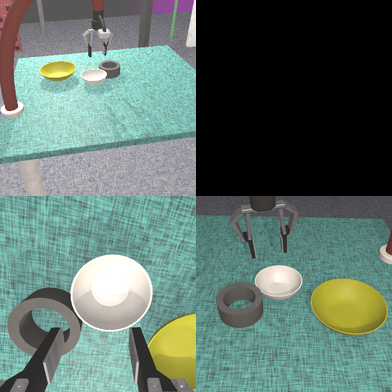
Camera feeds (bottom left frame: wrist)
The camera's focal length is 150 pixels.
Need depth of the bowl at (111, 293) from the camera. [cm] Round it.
Approx. 26 cm.
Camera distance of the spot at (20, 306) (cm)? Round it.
Approx. 22 cm.
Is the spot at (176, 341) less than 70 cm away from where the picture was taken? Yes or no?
Yes.
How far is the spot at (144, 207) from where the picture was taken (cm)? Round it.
Approx. 22 cm.
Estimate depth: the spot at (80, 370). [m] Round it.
Approx. 0.33 m.
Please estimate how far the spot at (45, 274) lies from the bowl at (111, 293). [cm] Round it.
Approx. 12 cm.
